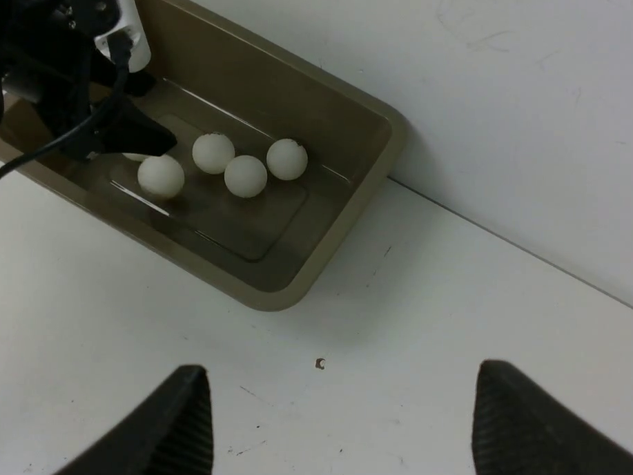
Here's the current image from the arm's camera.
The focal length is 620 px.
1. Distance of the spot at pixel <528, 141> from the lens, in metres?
0.517 m.
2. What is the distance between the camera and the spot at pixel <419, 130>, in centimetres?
Around 57.4 cm.
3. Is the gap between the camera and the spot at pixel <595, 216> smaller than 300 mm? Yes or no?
no
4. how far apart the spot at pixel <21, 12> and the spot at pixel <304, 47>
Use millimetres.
I'd say 263 mm.
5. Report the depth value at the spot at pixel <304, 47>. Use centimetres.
57.4 cm, roughly.
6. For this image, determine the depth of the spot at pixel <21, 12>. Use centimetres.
The spot at pixel <21, 12> sits about 36.9 cm away.
